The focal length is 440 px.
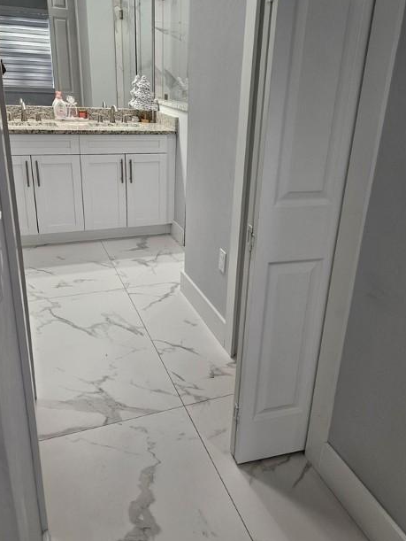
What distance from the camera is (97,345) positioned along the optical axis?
7.65 ft

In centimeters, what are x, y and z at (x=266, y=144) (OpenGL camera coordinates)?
(18, 36, -122)

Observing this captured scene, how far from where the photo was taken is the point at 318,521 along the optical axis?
1463mm

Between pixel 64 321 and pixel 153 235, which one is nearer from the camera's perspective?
pixel 64 321

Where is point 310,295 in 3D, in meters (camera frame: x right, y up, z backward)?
(0.36, -0.08, -1.47)

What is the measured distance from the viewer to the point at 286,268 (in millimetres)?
1405

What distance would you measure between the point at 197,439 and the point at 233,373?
455 millimetres

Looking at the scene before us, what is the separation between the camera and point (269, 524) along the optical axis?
4.77ft

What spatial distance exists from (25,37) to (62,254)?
1.71 meters

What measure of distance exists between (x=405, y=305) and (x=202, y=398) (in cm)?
111

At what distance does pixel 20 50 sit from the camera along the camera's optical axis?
3.39m

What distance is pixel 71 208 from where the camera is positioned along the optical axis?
342 centimetres

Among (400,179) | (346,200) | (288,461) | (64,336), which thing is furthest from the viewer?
(64,336)

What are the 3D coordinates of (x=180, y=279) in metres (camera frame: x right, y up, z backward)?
(-0.15, -0.06, -2.94)

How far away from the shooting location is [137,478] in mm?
1608

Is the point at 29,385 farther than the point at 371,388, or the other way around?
the point at 371,388

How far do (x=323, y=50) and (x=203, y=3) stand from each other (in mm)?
1286

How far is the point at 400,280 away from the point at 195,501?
39.5 inches

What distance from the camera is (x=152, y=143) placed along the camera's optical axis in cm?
345

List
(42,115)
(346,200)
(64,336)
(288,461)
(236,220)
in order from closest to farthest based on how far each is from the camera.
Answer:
(346,200), (288,461), (236,220), (64,336), (42,115)

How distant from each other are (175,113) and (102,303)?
1702 mm

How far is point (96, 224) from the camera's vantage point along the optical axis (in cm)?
355

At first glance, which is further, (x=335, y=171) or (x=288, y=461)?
(x=288, y=461)
